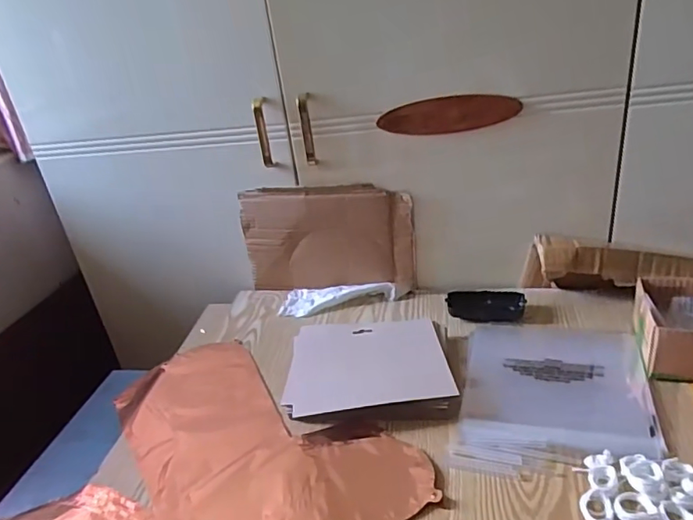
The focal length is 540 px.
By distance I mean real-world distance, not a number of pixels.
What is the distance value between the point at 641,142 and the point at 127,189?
977 millimetres

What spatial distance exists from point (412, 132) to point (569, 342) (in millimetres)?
368

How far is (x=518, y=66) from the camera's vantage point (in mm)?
775

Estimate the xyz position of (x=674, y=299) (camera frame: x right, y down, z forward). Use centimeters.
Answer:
(43.2, 5.4, 72.2)

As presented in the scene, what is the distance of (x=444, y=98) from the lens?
786mm

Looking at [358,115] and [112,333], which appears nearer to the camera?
[358,115]

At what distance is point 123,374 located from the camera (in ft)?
2.825

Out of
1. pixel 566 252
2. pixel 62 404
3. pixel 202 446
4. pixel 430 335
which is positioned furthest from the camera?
pixel 62 404

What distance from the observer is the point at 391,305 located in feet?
2.860

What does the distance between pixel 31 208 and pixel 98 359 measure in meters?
0.360

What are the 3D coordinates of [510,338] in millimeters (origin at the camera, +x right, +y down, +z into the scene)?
(226, 109, 748)

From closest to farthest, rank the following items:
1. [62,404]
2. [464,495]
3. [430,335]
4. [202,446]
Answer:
[464,495], [202,446], [430,335], [62,404]

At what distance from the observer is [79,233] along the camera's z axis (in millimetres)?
1077

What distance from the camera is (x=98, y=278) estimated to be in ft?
3.699

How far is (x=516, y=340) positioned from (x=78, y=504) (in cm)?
57.5

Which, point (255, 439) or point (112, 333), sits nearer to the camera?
point (255, 439)

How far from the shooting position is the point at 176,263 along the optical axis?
51.98 inches

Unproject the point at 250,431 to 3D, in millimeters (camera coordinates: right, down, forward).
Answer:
(-118, 210, 648)

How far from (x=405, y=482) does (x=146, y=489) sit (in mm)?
288

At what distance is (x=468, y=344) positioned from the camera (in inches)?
29.22

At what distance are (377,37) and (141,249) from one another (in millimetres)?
744

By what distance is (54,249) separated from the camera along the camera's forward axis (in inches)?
49.53

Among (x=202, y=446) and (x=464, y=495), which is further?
(x=202, y=446)
